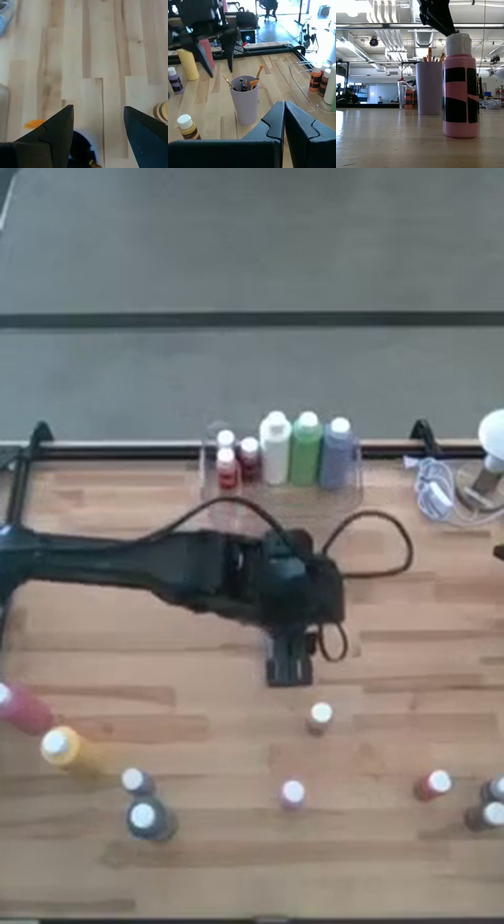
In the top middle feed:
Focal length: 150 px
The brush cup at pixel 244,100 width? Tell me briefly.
The brush cup at pixel 244,100 has a width of 6.5 cm.
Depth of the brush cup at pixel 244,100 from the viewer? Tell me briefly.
The brush cup at pixel 244,100 lies at roughly 37.9 cm from the camera.
